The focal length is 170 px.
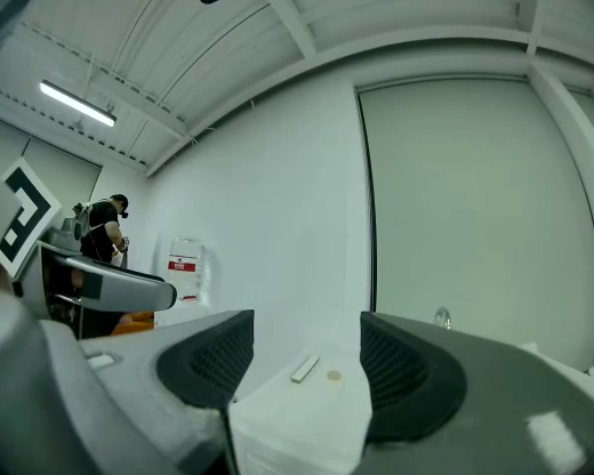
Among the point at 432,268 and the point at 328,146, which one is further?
the point at 328,146

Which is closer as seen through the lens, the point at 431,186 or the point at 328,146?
the point at 431,186

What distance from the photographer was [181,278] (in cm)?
103.7

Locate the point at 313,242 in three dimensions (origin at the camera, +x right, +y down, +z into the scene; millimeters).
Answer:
(79, 25, 820)

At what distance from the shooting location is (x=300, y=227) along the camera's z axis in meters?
0.87

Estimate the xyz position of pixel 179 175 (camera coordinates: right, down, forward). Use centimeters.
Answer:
(-155.5, -80.4, 196.0)

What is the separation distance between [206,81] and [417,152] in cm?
203.7

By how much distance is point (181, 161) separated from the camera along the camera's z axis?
6.909ft

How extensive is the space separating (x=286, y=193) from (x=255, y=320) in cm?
73.1

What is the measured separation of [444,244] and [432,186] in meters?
0.31

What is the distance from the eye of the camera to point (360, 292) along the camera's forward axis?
2.183 ft

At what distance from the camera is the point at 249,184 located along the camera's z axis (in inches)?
45.40

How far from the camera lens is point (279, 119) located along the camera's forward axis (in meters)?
1.18

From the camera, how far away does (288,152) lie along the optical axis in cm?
103.9

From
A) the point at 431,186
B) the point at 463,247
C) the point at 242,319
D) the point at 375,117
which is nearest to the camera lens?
the point at 242,319

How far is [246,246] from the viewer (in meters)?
1.04

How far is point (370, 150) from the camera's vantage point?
3.063 feet

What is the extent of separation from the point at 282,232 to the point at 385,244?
0.53 metres

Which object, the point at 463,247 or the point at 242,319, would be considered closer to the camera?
the point at 242,319

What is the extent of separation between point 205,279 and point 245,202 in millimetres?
635

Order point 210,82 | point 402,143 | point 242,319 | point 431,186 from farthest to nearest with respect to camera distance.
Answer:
point 210,82
point 402,143
point 431,186
point 242,319

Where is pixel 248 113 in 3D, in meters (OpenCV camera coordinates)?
(-0.493, -1.226, 1.453)

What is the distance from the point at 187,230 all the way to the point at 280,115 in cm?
130.1
